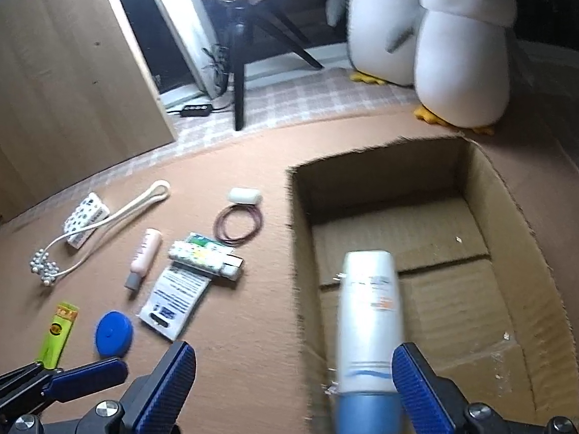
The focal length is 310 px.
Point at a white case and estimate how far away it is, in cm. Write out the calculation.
Position in the image: (244, 196)
Endpoints: (227, 196), (262, 196)
Size in the image = 262 - 227 = 35 px
Physical size ≈ 3.9 cm
Distance = focal length * physical size / size in the image = 310 * 3.9 / 35 = 34.5 cm
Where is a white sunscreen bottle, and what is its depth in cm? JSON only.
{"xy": [367, 332], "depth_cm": 20.3}
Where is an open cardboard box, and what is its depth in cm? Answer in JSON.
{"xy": [546, 276], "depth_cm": 16.2}
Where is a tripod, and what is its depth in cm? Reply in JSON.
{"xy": [240, 62], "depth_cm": 36.6}
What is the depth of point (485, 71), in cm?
23.4
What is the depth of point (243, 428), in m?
0.224
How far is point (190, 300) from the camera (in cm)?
28.6
